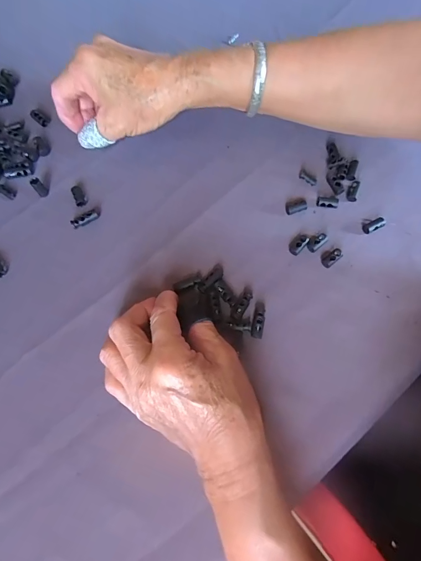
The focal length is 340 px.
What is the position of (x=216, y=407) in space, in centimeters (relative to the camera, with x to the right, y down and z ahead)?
(0.4, 7.9, 21.1)

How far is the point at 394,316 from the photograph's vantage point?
0.926 feet

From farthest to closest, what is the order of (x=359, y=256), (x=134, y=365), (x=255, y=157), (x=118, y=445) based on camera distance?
(x=255, y=157), (x=359, y=256), (x=118, y=445), (x=134, y=365)

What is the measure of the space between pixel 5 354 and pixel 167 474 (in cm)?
16.0

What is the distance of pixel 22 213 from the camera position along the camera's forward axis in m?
0.313

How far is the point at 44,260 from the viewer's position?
0.971ft

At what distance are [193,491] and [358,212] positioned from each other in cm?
27.1

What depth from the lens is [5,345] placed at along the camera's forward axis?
276mm

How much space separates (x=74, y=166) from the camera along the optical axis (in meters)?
0.327

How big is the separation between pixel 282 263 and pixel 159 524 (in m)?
0.220

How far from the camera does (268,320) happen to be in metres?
0.281

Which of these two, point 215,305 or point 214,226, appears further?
point 214,226

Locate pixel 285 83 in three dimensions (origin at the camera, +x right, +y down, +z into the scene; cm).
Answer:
(5.9, -15.5, 26.5)

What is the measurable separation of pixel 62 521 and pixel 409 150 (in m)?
0.426

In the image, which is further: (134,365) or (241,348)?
(241,348)

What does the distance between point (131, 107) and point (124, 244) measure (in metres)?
0.113

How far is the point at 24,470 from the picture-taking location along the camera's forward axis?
0.252 metres

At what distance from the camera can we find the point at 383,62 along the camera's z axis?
253 mm

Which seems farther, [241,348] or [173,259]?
[173,259]

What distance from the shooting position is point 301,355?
0.900 feet

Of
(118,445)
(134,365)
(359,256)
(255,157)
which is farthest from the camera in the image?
(255,157)

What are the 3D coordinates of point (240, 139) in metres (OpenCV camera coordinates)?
(0.031, -0.144, 0.344)

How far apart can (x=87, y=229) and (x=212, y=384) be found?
181 millimetres
